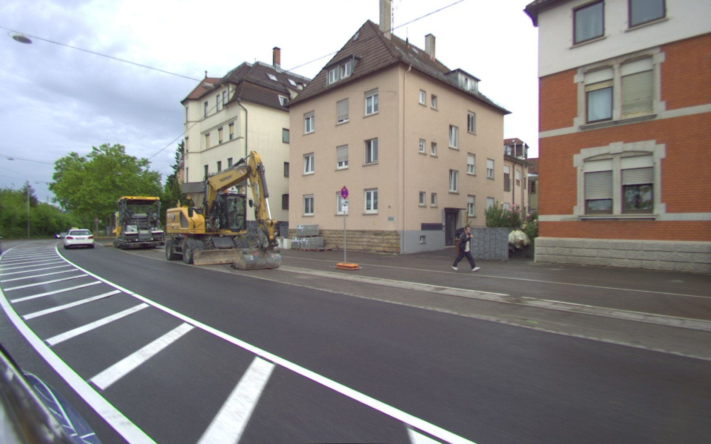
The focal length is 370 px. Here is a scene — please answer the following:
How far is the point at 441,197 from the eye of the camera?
22.3 m

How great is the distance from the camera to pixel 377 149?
22713 millimetres

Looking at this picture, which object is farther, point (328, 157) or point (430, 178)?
point (328, 157)

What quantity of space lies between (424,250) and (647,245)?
34.6 feet

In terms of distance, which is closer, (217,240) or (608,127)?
(608,127)

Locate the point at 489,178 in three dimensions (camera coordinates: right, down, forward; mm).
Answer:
(10097, -2988, 26760)

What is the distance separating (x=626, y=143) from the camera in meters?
12.5

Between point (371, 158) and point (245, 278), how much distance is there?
11033mm

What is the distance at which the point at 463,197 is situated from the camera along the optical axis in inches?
947

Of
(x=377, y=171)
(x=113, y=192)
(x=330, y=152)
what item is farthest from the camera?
(x=113, y=192)

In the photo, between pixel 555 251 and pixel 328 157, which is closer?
pixel 555 251

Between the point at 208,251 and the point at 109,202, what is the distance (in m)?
42.9

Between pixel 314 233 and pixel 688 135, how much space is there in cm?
1775

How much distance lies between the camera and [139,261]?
21.0 m

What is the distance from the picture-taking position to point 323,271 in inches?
567

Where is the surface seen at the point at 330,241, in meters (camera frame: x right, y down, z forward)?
(-1.22, 1.27, 23.31)

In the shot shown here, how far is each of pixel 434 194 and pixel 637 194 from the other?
10.5 metres

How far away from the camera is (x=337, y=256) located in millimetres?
21483

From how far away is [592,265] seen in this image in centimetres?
1301

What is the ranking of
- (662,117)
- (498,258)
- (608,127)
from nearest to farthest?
(662,117) < (608,127) < (498,258)

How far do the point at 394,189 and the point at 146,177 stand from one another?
51.6m

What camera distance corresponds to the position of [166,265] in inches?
699

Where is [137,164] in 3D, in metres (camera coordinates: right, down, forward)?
(-32.25, -8.37, 56.24)
